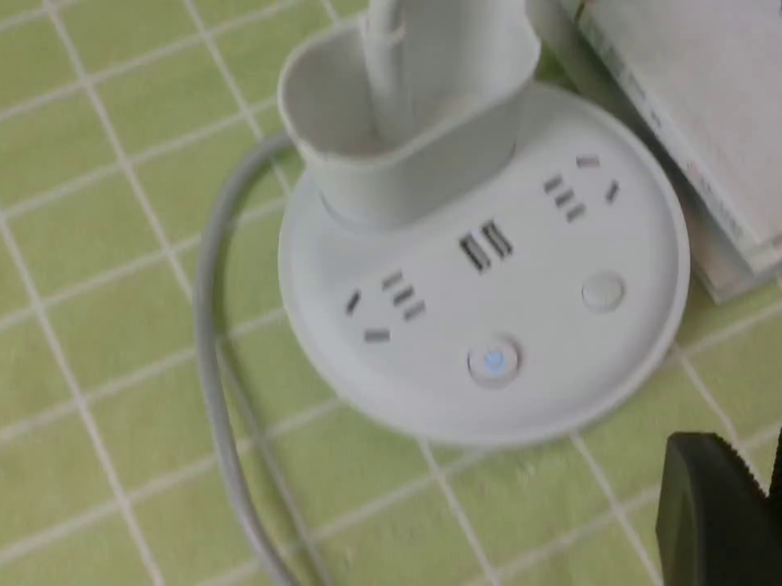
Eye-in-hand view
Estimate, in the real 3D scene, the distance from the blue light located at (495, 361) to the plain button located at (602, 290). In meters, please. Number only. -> 0.041
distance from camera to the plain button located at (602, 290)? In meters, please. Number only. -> 0.233
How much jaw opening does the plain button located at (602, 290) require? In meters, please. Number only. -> 0.013
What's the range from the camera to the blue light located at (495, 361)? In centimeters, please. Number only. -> 22.6
